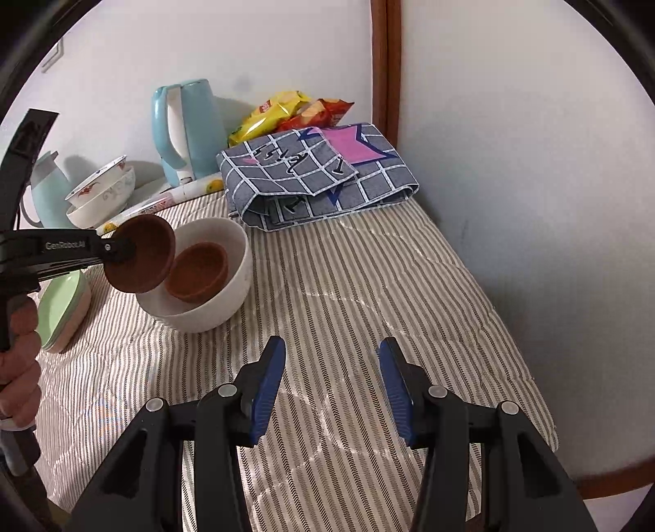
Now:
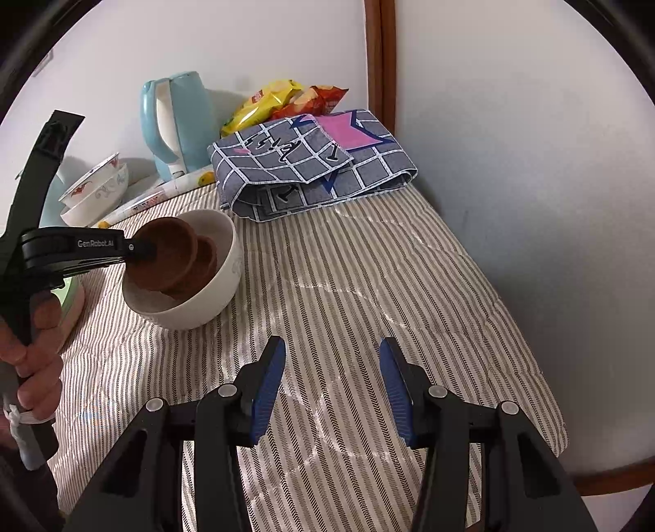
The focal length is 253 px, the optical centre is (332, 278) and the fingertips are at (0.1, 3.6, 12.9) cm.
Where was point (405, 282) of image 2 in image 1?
[406, 292]
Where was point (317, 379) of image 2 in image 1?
[322, 381]
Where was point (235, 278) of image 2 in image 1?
[246, 285]
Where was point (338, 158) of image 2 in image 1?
[343, 172]
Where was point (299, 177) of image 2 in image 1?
[306, 189]
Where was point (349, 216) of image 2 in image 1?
[353, 228]
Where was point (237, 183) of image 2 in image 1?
[247, 193]
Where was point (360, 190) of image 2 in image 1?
[364, 203]
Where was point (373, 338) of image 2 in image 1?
[375, 343]
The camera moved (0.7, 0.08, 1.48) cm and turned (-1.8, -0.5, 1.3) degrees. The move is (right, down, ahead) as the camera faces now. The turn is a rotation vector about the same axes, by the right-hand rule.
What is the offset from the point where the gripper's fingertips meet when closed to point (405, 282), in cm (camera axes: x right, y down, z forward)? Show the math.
In image 1: (406, 292)
Lens distortion: small
Without the rotation = (406, 292) rotated by (1.8, 0.5, -1.3) degrees = (409, 282)
Disparity in x = 409 - 405 = 4 px, too small to triangulate
Estimated depth: about 22.8 cm
Right of the camera: about 6.8 cm
Down from the camera: about 0.3 cm
Offset = (right, down, depth) - fingertips = (6.8, 0.3, 22.8) - (0.1, 3.6, 12.9) = (6.7, -3.3, 9.9) cm
Would the fingertips close on that exact spot? no
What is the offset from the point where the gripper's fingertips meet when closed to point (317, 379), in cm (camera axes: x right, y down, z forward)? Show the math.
In image 1: (322, 381)
Lens distortion: small
Without the rotation = (322, 381) rotated by (1.8, 0.5, -1.3) degrees = (327, 372)
Disparity in x = 327 - 317 = 10 px
Pixels from centre = 327 - 332 = -5 px
Depth = (focal length * move right - pixels from centre * move ahead) / disparity = (253 * 0.7 - (-5) * 1.48) / 10 = (177.1 - (-7.4)) / 10 = 184.5 / 10 = 18.4 cm
Right of the camera: about -1.2 cm
Down from the camera: about 7.8 cm
Offset = (right, down, depth) - fingertips = (-1.2, 7.8, 18.4) - (0.1, 3.6, 12.9) = (-1.3, 4.2, 5.5) cm
Would the fingertips close on that exact spot? no
